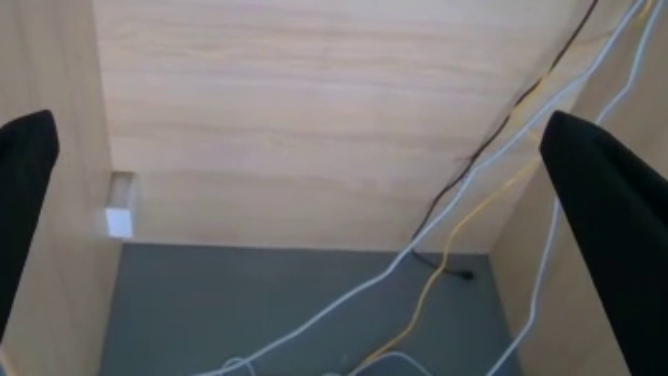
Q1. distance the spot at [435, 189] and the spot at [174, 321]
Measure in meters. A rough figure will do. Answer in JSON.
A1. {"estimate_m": 0.53}

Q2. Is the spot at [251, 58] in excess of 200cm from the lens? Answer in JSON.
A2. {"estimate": false}

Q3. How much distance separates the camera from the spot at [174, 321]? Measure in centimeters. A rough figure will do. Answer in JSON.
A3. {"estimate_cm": 117}

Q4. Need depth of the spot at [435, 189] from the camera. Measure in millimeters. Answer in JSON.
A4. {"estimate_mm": 1219}

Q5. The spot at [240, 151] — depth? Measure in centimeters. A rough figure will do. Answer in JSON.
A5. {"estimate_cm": 109}

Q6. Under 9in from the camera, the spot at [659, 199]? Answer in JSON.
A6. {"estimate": true}

